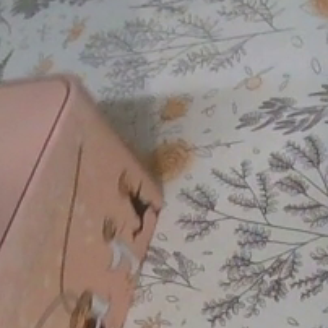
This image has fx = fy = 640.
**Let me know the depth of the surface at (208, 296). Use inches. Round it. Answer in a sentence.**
The distance between the lens and the surface at (208, 296) is 11in.

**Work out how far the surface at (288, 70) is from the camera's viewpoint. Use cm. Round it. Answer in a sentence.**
The camera sees the surface at (288, 70) at a depth of 35cm.

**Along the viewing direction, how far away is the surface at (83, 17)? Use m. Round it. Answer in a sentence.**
The camera sees the surface at (83, 17) at a depth of 0.48m.

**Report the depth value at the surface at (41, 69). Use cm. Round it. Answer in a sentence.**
The estimated depth of the surface at (41, 69) from the camera is 46cm.

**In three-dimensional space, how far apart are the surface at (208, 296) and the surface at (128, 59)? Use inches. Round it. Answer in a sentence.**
Taking depth into account, the surface at (208, 296) and the surface at (128, 59) are 8in apart.

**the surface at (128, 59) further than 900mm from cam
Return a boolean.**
False

